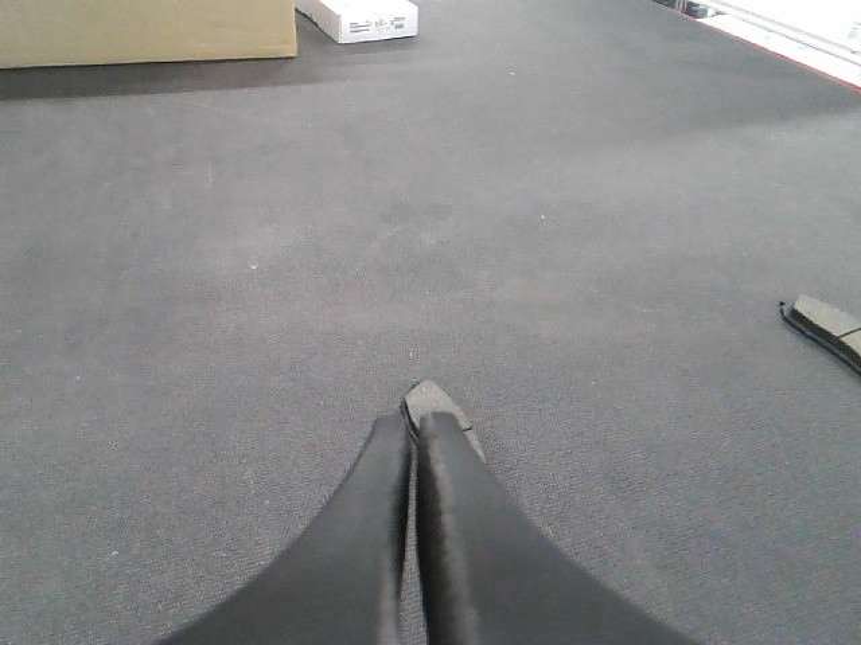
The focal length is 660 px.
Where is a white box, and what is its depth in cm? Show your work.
Position in the image: (351, 20)
Edges: (314, 21), (417, 21)
Size in the image = 417 - 314 = 103 px
True size ≈ 17.6 cm
Depth = focal length · true size / size in the image = 660 · 17.6 / 103 = 112.8 cm
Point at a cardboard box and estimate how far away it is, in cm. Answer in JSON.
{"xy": [43, 32], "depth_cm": 89.9}
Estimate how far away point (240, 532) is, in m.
0.358
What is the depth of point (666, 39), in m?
1.136
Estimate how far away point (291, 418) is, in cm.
42.4
